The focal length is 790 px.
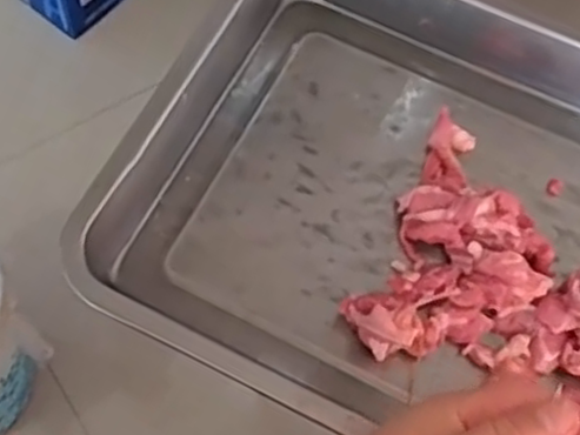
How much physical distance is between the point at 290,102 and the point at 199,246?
0.11 m

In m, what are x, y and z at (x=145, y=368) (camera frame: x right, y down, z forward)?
(-0.179, 0.187, 0.956)

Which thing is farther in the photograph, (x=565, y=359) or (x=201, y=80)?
(x=201, y=80)

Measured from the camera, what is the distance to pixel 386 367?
0.43m

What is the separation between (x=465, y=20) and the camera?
51.8 cm

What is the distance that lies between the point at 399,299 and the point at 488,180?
0.11 m

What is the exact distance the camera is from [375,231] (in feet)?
1.57

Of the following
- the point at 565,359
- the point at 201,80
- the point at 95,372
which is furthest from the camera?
the point at 95,372

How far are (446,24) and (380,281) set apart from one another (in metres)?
0.17

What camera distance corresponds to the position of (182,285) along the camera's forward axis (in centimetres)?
45.1

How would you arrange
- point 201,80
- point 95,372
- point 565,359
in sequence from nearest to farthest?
point 565,359 → point 201,80 → point 95,372

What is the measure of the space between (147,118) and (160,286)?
95 millimetres

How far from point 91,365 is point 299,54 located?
57.1 cm

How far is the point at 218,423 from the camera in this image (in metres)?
0.94

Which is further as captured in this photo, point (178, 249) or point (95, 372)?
point (95, 372)

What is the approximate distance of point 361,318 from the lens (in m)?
0.43

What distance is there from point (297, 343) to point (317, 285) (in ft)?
0.12

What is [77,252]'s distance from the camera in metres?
0.41

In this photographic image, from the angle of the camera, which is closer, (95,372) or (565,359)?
(565,359)

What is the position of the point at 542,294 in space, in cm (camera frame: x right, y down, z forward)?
(13.8, 4.3, 44.5)

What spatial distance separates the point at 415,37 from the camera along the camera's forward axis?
529 mm

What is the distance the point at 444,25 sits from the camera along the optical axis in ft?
1.70

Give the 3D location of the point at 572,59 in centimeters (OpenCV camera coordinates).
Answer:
(17.1, -9.5, 51.4)
